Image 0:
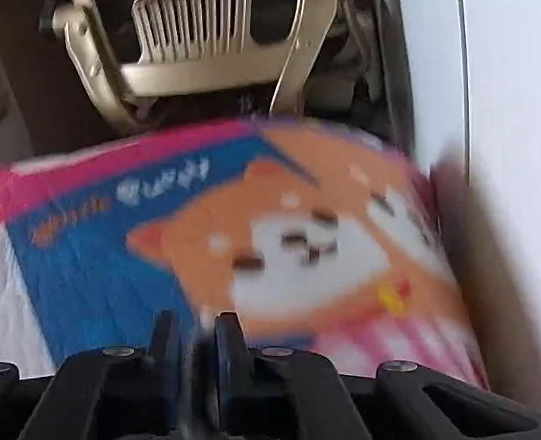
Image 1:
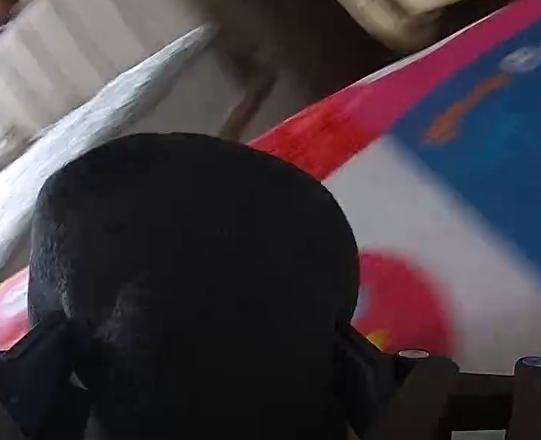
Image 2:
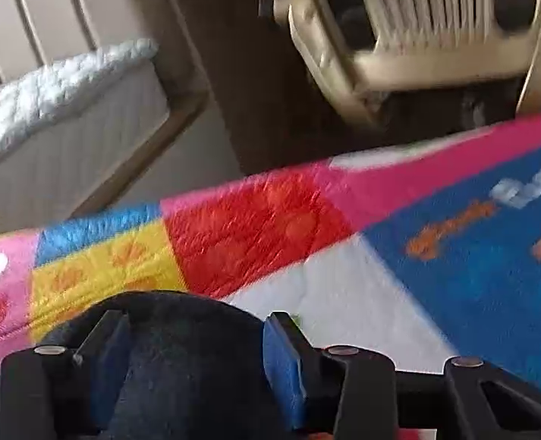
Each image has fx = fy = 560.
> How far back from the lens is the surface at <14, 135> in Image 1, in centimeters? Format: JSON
{"estimate_cm": 154.8}
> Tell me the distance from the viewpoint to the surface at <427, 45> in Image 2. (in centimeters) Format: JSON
{"estimate_cm": 76.4}
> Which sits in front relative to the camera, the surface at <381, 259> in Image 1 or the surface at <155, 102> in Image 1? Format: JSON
{"estimate": "surface at <381, 259> in Image 1"}
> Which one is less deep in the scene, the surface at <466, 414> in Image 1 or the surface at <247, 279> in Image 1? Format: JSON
{"estimate": "surface at <466, 414> in Image 1"}
